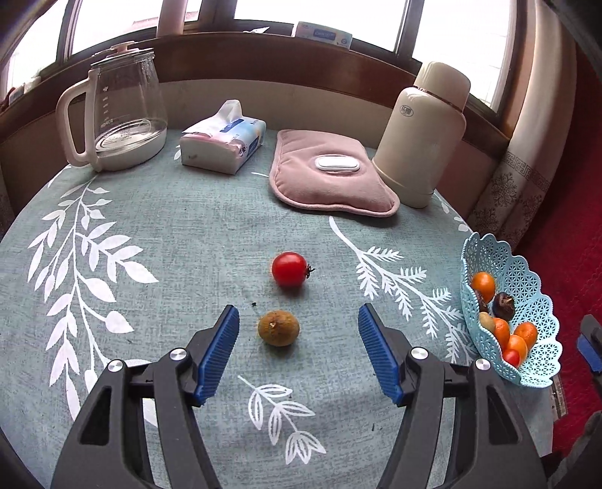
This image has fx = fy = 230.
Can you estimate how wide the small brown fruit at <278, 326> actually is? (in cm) 2.8 cm.
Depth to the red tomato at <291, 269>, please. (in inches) 7.2 in.
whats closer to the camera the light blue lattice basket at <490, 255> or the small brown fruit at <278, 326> The small brown fruit.
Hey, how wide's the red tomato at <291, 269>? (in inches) 1.2 in.
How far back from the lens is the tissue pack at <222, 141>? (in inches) 10.5 in.
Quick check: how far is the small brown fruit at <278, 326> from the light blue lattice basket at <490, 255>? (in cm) 29.8 cm.
